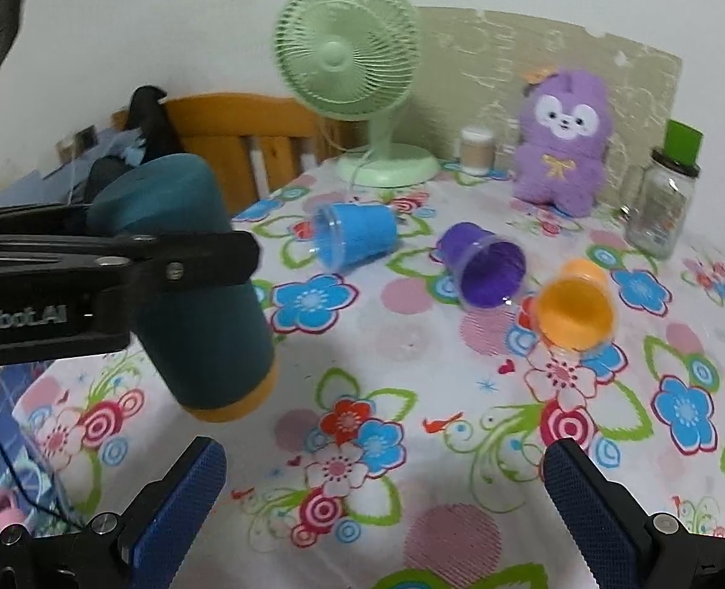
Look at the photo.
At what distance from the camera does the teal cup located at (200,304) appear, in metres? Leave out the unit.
0.128

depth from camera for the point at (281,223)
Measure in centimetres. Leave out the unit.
50.7

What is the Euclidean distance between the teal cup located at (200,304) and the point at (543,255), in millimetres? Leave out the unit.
402

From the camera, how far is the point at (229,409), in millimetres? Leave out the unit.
157

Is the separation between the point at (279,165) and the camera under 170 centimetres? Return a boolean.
True

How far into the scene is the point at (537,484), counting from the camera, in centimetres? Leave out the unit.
21.4

